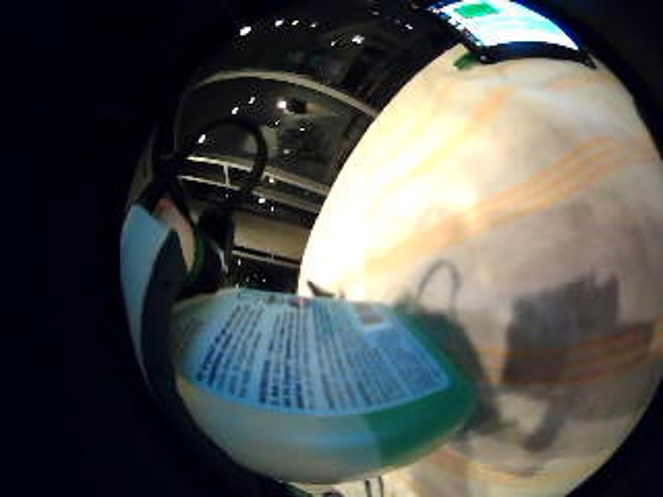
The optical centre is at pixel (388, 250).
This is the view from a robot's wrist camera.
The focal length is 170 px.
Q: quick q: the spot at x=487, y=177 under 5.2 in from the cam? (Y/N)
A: Y.
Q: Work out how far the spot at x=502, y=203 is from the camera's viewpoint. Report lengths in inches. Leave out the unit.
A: 2.6
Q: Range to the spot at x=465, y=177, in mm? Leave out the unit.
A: 89
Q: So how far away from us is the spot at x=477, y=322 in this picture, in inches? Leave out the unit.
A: 2.6
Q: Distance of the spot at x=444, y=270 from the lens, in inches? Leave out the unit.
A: 3.5
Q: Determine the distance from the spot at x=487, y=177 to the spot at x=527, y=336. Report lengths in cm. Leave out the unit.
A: 7.9
